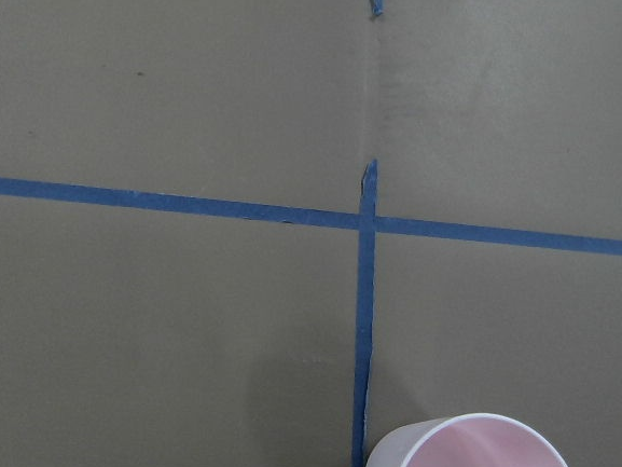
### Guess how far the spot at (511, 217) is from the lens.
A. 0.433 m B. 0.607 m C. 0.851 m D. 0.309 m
D

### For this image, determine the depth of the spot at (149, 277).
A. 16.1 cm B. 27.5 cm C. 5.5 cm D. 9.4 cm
B

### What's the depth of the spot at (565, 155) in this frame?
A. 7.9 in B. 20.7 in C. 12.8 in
C

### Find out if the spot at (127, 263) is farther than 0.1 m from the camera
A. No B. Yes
B

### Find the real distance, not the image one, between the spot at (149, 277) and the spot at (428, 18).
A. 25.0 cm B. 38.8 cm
A

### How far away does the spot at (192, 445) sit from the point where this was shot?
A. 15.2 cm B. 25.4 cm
B

